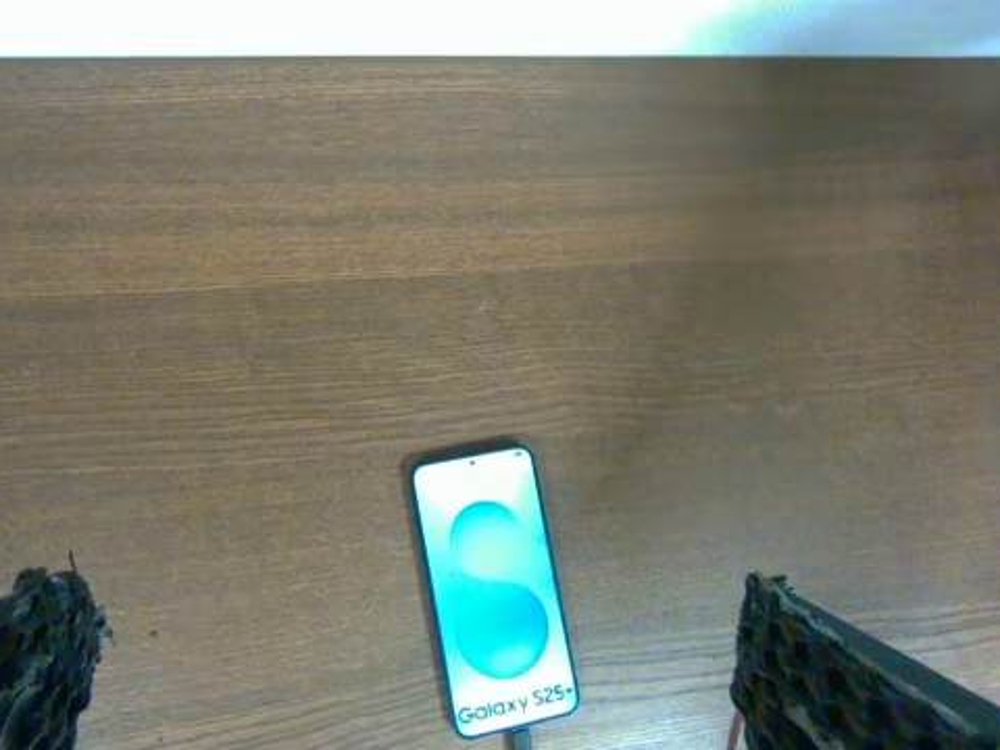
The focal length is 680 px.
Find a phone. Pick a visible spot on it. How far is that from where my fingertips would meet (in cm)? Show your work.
Where the fingertips would meet: pixel (423, 616), depth ≈ 9.5 cm
Phone: pixel (509, 669), depth ≈ 39.2 cm
Forward = object depth - fingertip depth = 39.2 - 9.5 = 29.7 cm
Right of the fingertips ≈ 4.7 cm
Down from the fingertips ≈ 13.6 cm
Total distance = √(forward² + right² + down²) = √(29.7² + 4.7² + 13.6²) = 33.0 cm
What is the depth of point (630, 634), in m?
0.41
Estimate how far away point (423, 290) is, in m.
0.42
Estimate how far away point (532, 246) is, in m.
0.44
